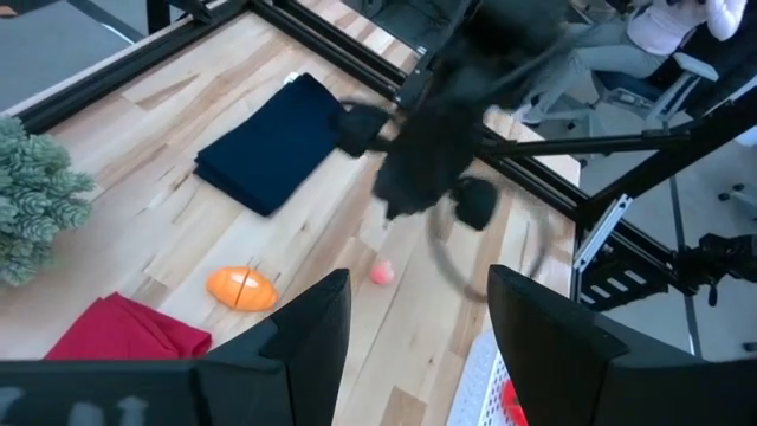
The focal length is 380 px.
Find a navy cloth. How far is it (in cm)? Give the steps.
Location: (258, 161)
Edges: (249, 118), (304, 178)
Size in pixels = √((304 − 249)² + (178 − 118)²) = 81 px
True size ≈ 11.8 cm
Depth = focal length × true size ÷ size in pixels = 380 × 11.8 ÷ 81 = 55.4 cm
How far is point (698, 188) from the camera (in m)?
3.083
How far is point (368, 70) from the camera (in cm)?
70.8
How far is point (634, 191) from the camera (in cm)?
65.0
